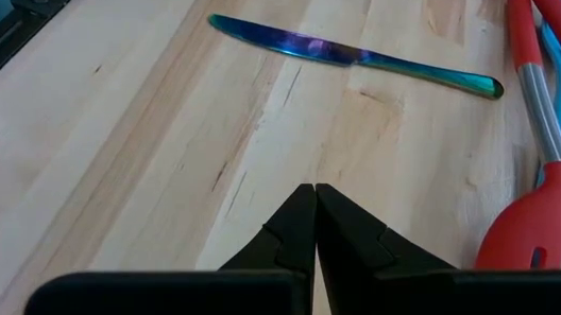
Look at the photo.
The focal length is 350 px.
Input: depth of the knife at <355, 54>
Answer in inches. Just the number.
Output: 9.8
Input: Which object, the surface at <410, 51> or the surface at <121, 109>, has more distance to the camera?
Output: surface at <410, 51>
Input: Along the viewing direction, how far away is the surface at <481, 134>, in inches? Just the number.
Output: 9.7
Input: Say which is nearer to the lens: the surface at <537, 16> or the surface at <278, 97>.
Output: surface at <278, 97>
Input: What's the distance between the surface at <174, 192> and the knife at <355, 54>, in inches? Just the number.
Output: 6.3
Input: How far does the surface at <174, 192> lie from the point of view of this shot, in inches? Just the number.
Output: 7.1
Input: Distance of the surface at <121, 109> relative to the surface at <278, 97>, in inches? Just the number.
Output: 3.6
